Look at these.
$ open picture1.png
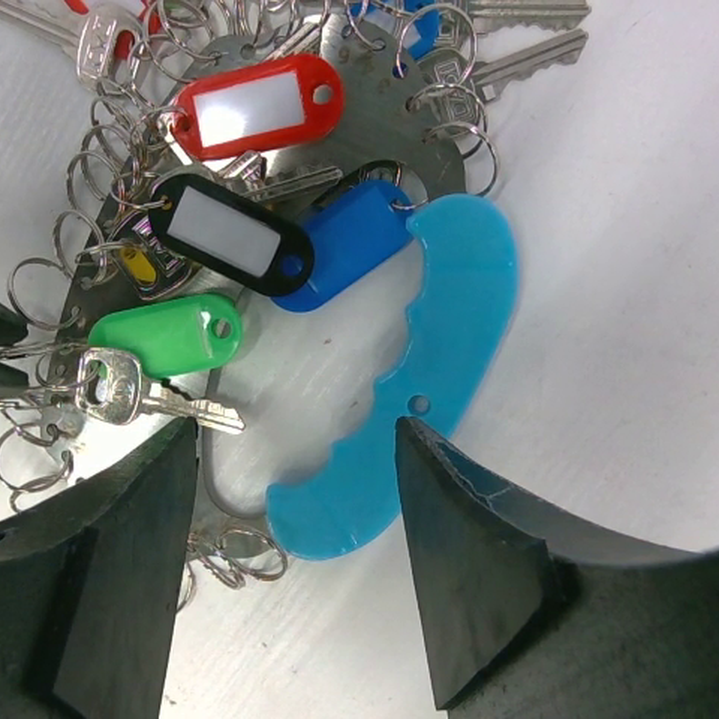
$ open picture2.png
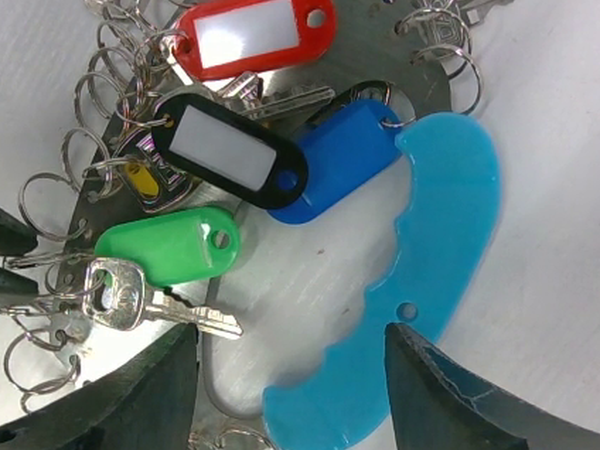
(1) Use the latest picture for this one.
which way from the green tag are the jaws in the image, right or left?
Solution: Right
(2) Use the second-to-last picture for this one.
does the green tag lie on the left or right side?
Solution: Left
